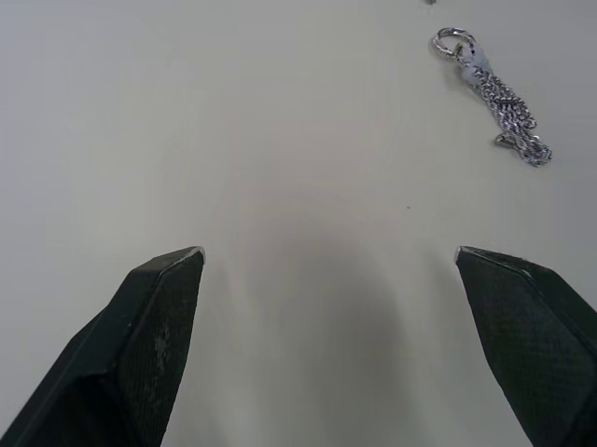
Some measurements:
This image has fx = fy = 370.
farther object (pixel x=497, y=77 | pixel x=172, y=400) ... pixel x=497, y=77
viewer distance to pixel x=421, y=336 ... 120 millimeters
depth of pixel x=387, y=298 ... 126 millimeters
which nearer pixel x=420, y=433 vs pixel x=176, y=332 ... pixel x=176, y=332
